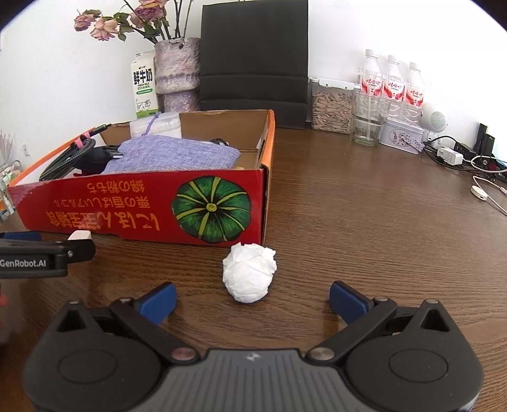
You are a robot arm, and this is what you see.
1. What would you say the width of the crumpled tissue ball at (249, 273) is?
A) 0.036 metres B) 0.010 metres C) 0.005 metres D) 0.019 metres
A
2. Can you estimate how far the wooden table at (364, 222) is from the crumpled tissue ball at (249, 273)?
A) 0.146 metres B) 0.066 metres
A
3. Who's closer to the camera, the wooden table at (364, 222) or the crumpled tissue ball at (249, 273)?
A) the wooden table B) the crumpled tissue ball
B
